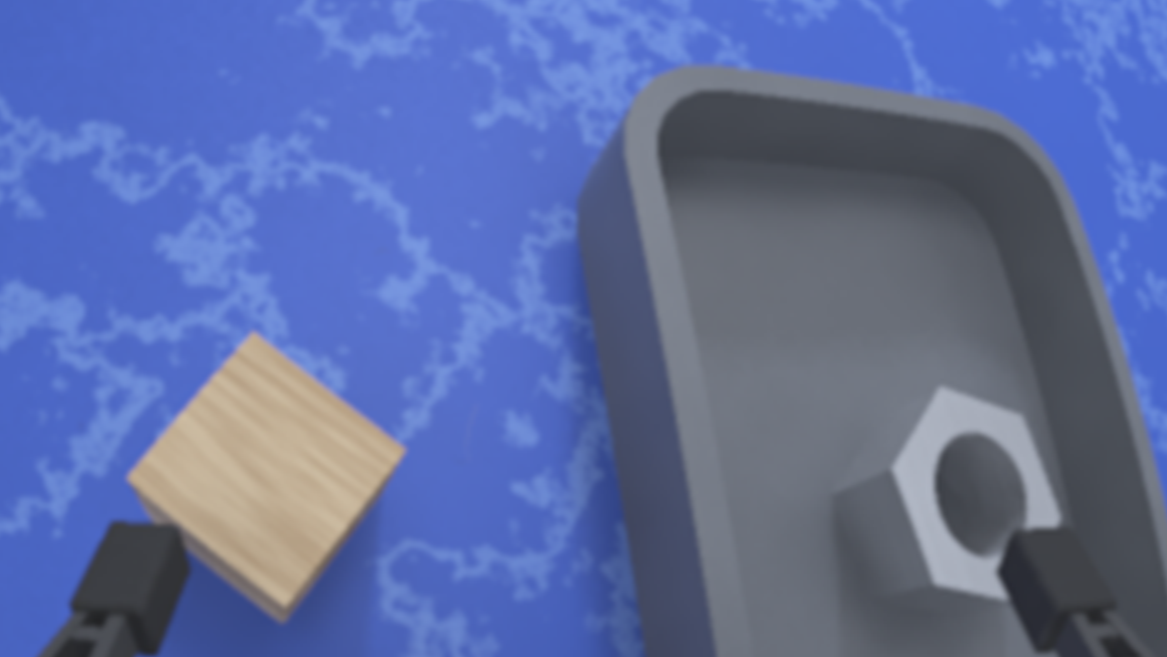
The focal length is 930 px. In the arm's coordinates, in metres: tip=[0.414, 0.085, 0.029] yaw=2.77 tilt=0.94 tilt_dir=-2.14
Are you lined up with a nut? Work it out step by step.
Nut: pixel (905, 511)
Spot straight below the gripper: (498, 610)
Gap right in the picture ≈ 0.069 m
Gap up in the picture ≈ 0.016 m
Picture right, in the arm's axes = (cos(yaw), sin(yaw)) = (cos(2.77), sin(2.77)) = (-0.932, 0.363)
Picture up, in the arm's axes = (-sin(yaw), cos(yaw)) = (-0.363, -0.932)
Move = gap right * picture right + gap up * picture up = 0.069 * (-0.932, 0.363) + 0.016 * (-0.363, -0.932) = (-0.070, 0.010) m
Target = tip + move = (0.414, 0.085) + (-0.070, 0.010) = (0.344, 0.095) m
Length of the move = sqrt((-0.070)^2 + 0.010^2) = 0.071 m
Lined up (within 0.02 m)? 0.071 >= 0.02, so no
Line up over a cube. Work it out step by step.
Cube: pixel (265, 475)
Spot straight below the gripper: (498, 610)
Gap right in the picture ≈ -0.039 m
Gap up in the picture ≈ 0.013 m
Picture right, in the arm's axes = (cos(yaw), sin(yaw)) = (cos(2.77), sin(2.77)) = (-0.932, 0.363)
Picture up, in the arm's axes = (-sin(yaw), cos(yaw)) = (-0.363, -0.932)
Move = gap right * picture right + gap up * picture up = -0.039 * (-0.932, 0.363) + 0.013 * (-0.363, -0.932) = (0.032, -0.026) m
Target = tip + move = (0.414, 0.085) + (0.032, -0.026) = (0.446, 0.059) m
Length of the move = sqrt(0.032^2 + (-0.026)^2) = 0.041 m
Lined up before moving (within 0.02 m)? 0.041 >= 0.02, so no
